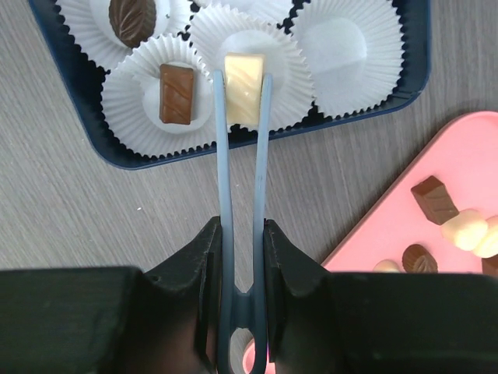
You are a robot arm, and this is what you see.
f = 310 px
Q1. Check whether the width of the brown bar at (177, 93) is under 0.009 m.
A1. no

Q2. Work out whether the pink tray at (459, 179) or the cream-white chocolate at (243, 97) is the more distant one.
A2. That would be the pink tray.

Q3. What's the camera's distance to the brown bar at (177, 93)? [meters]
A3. That's 0.186 m.

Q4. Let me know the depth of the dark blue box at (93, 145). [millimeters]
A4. About 156 mm from the camera.

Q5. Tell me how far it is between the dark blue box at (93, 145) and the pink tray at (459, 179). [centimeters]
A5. 25.9 cm or so.

